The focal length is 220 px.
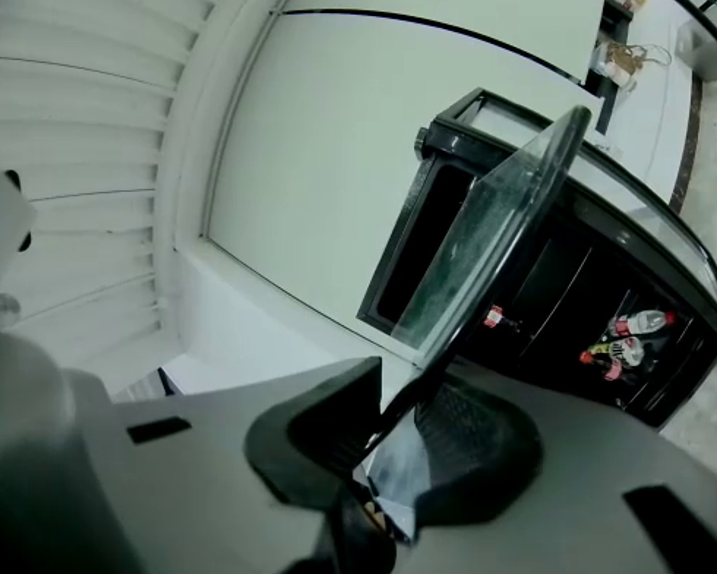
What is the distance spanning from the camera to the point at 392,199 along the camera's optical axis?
997mm

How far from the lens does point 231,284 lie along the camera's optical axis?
1.418m

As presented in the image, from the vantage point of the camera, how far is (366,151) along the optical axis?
963 mm

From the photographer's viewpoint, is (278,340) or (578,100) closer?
(578,100)

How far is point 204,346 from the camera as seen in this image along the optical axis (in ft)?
6.276

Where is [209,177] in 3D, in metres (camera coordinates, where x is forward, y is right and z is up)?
(1.480, -1.189, 0.792)

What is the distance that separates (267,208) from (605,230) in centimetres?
154.3

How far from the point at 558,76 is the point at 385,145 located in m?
0.932

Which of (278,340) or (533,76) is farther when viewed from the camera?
(278,340)

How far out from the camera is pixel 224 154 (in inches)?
54.11

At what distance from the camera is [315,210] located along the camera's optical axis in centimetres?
119.0

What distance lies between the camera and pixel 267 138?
1173mm

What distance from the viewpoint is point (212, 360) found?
6.337ft

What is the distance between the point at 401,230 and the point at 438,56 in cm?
104.6

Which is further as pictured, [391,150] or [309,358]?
[309,358]

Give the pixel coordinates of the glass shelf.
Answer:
[498, 232]

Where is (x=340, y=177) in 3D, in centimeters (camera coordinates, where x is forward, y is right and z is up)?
(106.5, -11.0, 55.8)

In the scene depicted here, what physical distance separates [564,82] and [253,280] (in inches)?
84.63
